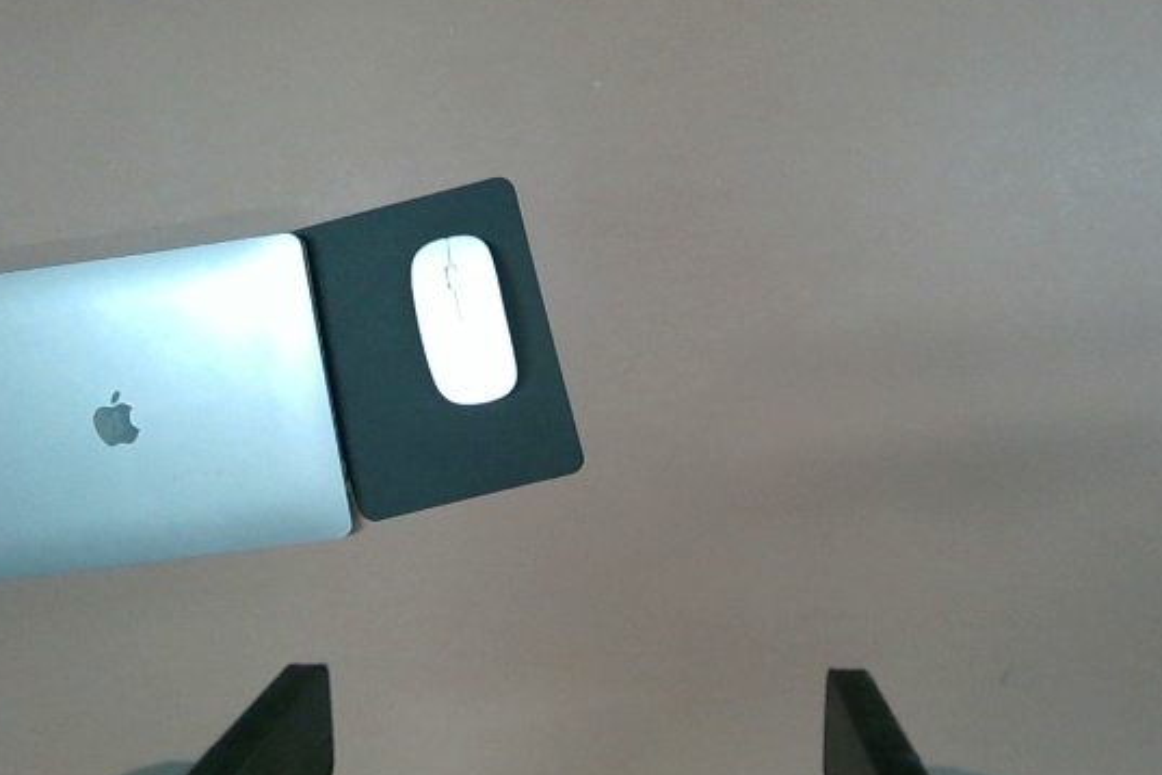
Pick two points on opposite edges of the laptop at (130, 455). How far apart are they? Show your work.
Real span ≈ 21.0 cm
Opposite edges: (103, 261), (145, 561)
Span in the image = √((145 - 103)² + (561 - 261)²) = 303 px
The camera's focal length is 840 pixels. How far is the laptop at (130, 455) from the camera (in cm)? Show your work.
Distance from the camera = focal length × real span / span in the image = 840 × 21.0 / 303 = 58.2 cm
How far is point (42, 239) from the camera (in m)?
0.568
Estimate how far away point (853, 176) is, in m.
0.562
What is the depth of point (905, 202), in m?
0.564
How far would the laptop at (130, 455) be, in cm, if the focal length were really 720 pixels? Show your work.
Distance from the camera = focal length × real span / span in the image = 720 × 21.0 / 303 = 49.9 cm
